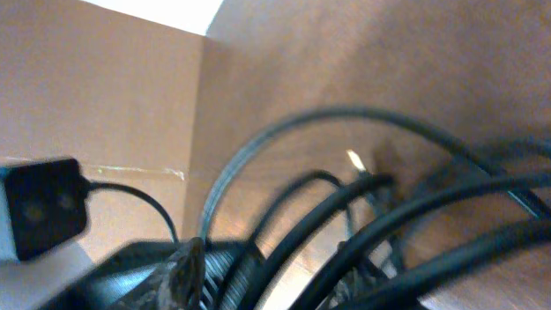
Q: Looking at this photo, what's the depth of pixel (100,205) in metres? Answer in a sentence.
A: That's 0.693 m.
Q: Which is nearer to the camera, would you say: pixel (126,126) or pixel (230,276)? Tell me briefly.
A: Going with pixel (230,276).
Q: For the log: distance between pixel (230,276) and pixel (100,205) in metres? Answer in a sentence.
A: I get 0.700 m.
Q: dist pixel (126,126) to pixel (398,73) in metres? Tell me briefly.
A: Looks like 0.711 m.
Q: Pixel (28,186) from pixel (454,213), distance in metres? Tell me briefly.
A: 0.198 m or so.
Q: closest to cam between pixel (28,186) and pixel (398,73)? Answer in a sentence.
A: It looks like pixel (28,186) is nearer.
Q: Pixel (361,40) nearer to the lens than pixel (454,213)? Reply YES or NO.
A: NO
